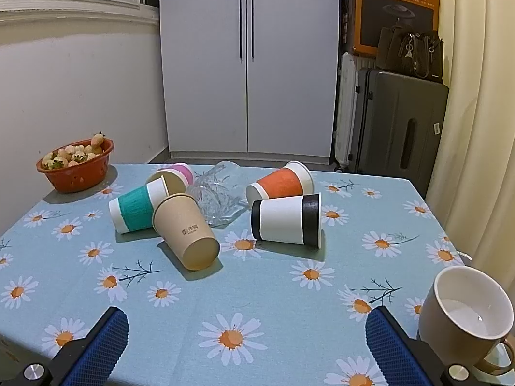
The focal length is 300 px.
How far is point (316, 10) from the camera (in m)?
1.224
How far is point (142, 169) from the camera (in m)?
0.639
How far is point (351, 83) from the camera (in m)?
1.283
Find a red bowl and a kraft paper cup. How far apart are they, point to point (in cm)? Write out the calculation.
Red bowl: at (80, 177), depth ≈ 52.7 cm
Kraft paper cup: at (179, 221), depth ≈ 35.6 cm
Difference across the image ≈ 26.9 cm
Depth difference = 52.7 - 35.6 = 17.1 cm
Distance = √(difference across the image² + depth difference²) = √(26.9² + 17.1²) = 31.9 cm
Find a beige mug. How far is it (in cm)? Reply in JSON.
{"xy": [466, 314], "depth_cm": 25.2}
